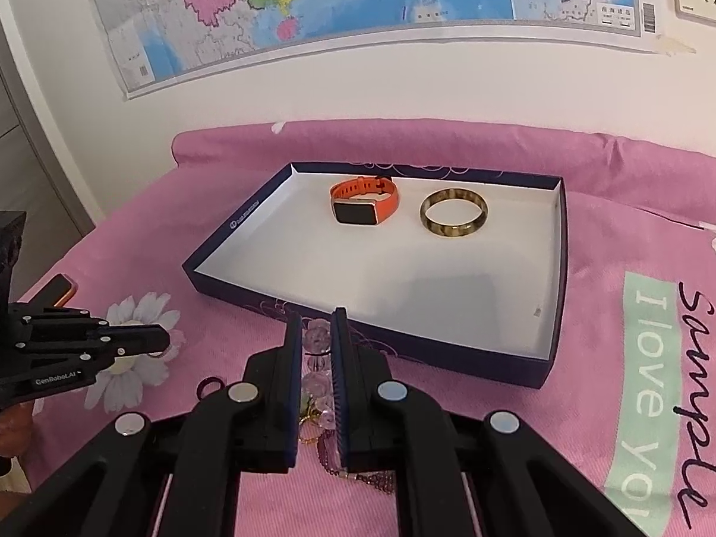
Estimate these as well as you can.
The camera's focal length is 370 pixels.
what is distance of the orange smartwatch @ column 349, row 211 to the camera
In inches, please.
13.2 in
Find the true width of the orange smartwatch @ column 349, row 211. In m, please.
0.064 m
